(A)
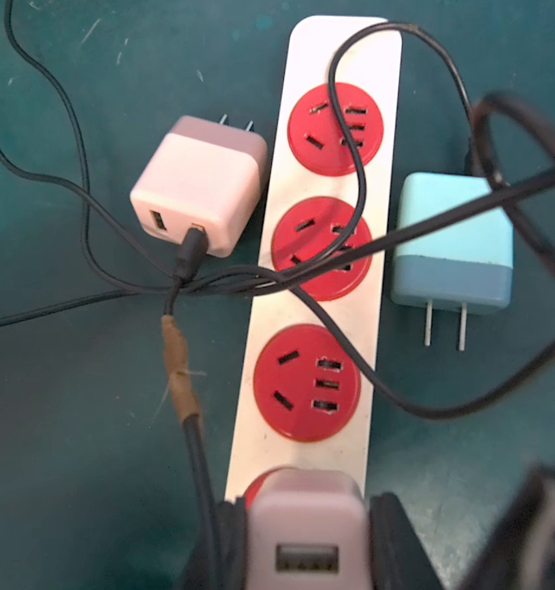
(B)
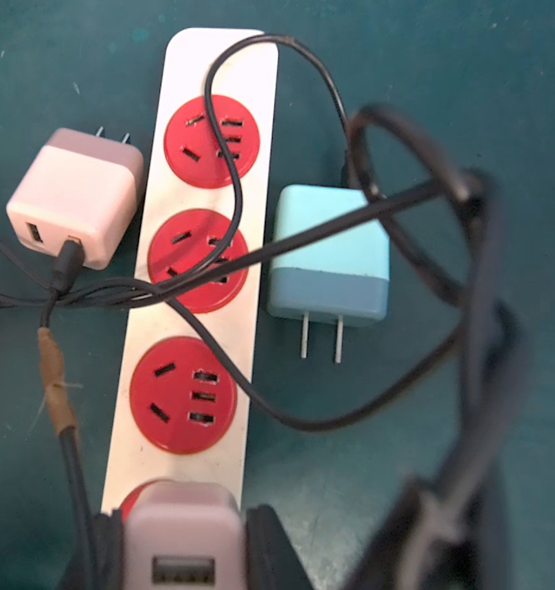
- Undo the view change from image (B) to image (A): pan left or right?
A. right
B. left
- A
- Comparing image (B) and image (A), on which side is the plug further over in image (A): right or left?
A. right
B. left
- A
